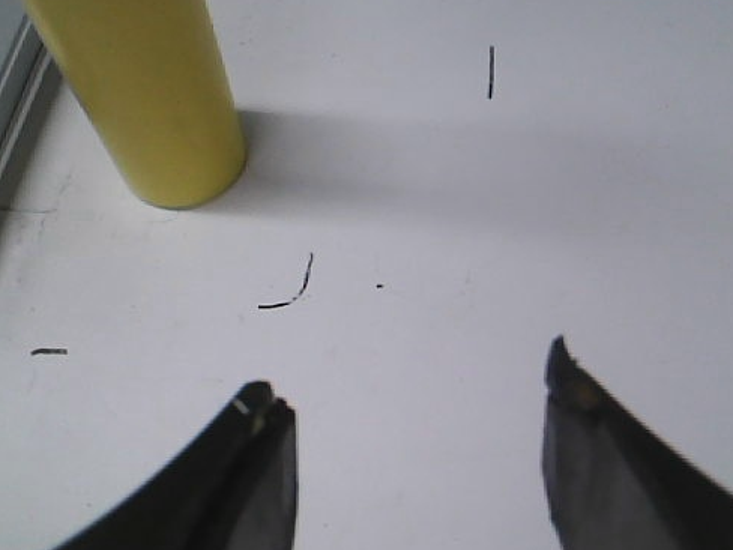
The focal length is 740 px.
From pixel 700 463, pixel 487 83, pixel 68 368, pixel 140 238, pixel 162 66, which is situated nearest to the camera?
pixel 162 66

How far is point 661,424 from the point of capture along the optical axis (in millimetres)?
316

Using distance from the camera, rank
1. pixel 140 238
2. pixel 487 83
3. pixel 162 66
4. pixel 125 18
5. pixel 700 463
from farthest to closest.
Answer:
pixel 487 83 > pixel 140 238 > pixel 700 463 > pixel 162 66 > pixel 125 18

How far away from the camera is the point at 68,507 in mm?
310

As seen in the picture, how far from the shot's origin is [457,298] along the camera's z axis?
345 millimetres

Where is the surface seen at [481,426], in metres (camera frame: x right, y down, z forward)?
(0.049, 0.064, 0.319)

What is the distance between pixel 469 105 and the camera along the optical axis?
39.4 cm

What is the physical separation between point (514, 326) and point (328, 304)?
0.284 feet

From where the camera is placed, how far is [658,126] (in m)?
0.386

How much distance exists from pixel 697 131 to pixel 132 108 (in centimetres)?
28.3

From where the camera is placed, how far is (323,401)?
12.82 inches

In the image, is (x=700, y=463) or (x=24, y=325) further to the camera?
(x=24, y=325)

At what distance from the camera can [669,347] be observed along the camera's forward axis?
1.087ft

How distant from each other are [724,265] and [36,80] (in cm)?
35.2

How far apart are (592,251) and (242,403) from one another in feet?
0.923

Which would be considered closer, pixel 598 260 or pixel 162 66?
pixel 162 66

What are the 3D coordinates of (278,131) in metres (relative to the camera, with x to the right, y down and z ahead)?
(-0.046, -0.076, 0.389)

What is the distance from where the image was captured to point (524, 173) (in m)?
0.375

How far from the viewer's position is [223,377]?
1.088 ft

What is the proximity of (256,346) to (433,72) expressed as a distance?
0.595ft

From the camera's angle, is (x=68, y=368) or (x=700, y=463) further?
(x=68, y=368)

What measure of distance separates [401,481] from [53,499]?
140 mm

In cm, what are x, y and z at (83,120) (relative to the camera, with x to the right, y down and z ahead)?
(-14.8, -8.1, 39.2)
